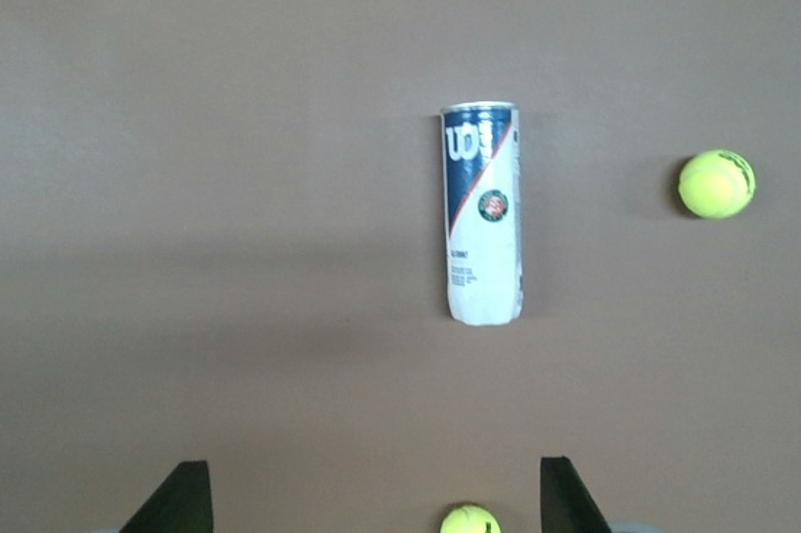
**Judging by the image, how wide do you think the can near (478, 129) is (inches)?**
2.7

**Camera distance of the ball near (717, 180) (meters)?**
0.530

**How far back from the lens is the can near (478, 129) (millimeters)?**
504

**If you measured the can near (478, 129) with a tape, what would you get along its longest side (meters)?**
0.207

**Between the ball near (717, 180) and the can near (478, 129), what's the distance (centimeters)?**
23.6

